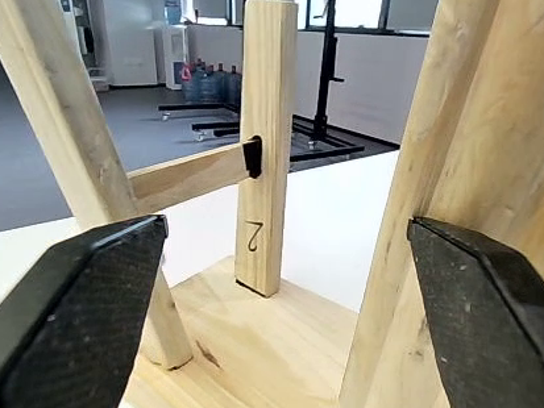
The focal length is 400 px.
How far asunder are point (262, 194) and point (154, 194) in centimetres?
10.9

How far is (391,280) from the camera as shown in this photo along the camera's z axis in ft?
0.367

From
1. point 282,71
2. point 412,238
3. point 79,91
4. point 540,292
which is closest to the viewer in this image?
point 540,292

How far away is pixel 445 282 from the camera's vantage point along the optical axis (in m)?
0.077

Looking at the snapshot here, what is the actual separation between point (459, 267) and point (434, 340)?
1.8 centimetres

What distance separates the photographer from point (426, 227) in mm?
86

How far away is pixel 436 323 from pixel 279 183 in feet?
0.717

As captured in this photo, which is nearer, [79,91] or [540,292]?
[540,292]

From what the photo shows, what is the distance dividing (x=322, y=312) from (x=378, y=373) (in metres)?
0.193

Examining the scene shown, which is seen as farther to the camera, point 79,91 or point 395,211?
point 79,91

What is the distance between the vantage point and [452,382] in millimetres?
73

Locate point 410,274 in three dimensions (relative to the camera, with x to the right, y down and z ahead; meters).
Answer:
(0.037, 0.019, 0.105)

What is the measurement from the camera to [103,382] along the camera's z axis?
0.238 ft

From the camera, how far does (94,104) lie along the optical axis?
0.589ft

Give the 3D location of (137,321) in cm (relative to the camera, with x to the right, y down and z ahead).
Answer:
(-2.8, 2.5, 8.8)

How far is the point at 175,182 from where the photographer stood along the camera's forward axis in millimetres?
229

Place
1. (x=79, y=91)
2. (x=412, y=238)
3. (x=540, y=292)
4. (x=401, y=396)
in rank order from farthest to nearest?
(x=79, y=91) > (x=401, y=396) > (x=412, y=238) > (x=540, y=292)

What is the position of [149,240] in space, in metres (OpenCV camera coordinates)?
(-0.028, 0.008, 0.094)

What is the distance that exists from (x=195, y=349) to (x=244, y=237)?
0.089 meters

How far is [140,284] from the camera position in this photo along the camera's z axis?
0.295 feet

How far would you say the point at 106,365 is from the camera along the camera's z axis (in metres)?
0.073

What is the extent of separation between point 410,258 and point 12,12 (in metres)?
0.153

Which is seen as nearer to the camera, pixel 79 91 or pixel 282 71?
pixel 79 91
